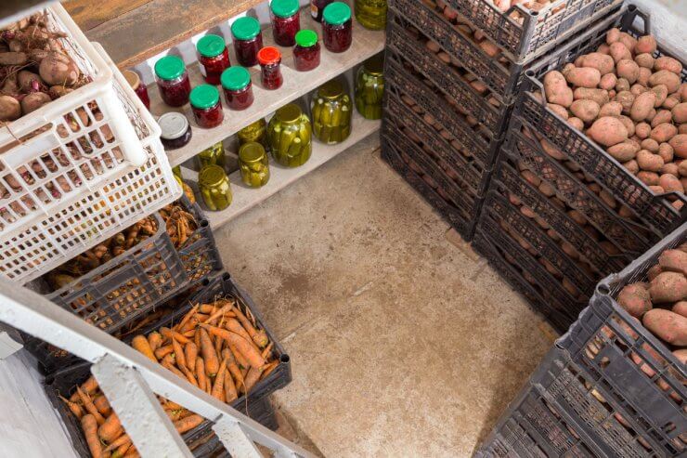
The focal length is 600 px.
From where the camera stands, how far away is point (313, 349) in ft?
8.54

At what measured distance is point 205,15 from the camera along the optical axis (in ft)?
7.20

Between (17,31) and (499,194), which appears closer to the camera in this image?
(17,31)

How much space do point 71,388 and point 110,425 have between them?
0.21 metres

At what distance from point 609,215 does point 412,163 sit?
3.78 ft

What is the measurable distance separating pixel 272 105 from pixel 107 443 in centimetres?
138

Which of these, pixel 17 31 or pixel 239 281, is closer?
pixel 17 31

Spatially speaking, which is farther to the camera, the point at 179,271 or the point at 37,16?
the point at 179,271

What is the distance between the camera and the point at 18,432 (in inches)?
53.7

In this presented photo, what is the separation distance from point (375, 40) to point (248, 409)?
1.59 m

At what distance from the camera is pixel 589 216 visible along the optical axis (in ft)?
6.59

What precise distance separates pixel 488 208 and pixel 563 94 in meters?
0.69

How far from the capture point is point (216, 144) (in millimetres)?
2607

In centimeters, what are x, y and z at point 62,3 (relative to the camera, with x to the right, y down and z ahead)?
(-98, -79, 208)

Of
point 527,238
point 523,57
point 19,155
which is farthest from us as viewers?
point 527,238

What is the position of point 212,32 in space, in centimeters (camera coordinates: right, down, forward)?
(-55, -82, 250)

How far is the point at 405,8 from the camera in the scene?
2.27 metres

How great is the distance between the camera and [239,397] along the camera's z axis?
2.14 meters

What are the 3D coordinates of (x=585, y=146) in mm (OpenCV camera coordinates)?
(754, -257, 1858)

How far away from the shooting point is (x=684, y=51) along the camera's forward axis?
224 centimetres

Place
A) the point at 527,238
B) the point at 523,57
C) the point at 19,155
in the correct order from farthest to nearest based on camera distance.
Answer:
the point at 527,238 → the point at 523,57 → the point at 19,155

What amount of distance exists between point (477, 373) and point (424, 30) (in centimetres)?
142

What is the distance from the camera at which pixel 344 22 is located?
2389 millimetres
